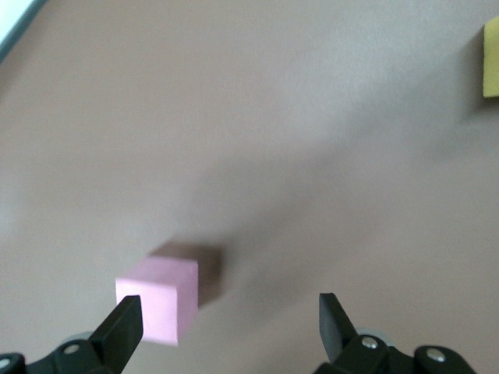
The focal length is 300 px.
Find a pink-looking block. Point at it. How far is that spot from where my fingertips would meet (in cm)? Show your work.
Where the fingertips would meet: at (231, 298), depth ≈ 16.4 cm
Pink-looking block: at (165, 280), depth ≈ 28.8 cm
Forward = object depth - fingertip depth = 28.8 - 16.4 = 12.4 cm
Right of the fingertips ≈ -7.1 cm
Down from the fingertips ≈ 2.9 cm
Straight-line distance = sqrt(forward^2 + right^2 + down^2) = sqrt(12.4^2 + (-7.1)^2 + 2.9^2) = 14.6 cm
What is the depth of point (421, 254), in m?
0.29
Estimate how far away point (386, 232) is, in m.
0.29
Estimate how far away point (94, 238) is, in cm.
35.1
